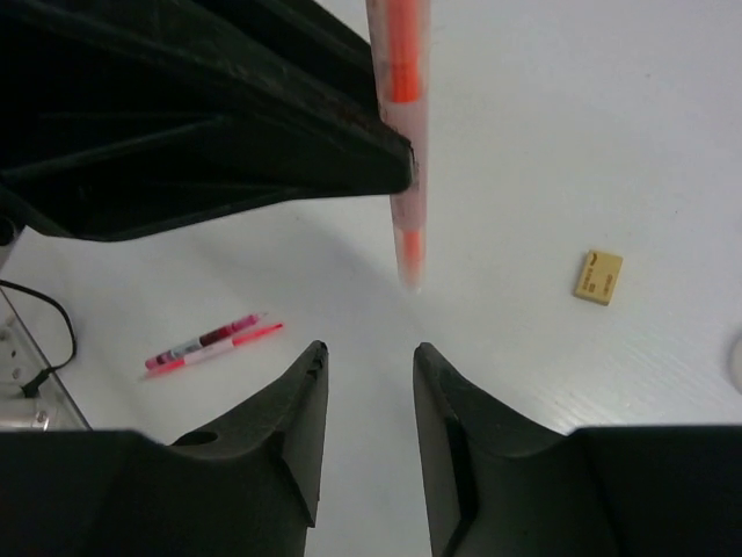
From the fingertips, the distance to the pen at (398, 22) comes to 10 centimeters.
